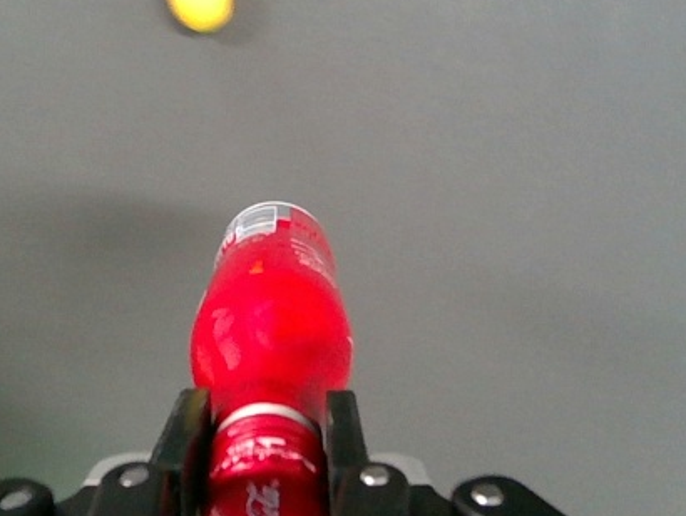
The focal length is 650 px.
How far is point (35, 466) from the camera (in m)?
0.63
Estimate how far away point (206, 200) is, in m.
0.57
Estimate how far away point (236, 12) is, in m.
0.53
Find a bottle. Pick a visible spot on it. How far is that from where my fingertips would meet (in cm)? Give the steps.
Where the fingertips would meet: at (259, 425), depth ≈ 15.5 cm
Bottle: at (268, 332), depth ≈ 17.1 cm
Forward = object depth - fingertip depth = 17.1 - 15.5 = 1.6 cm
Right of the fingertips ≈ 0.1 cm
Down from the fingertips ≈ -1.9 cm
Total distance = sqrt(forward^2 + right^2 + down^2) = sqrt(1.6^2 + 0.1^2 + (-1.9)^2) = 2.5 cm
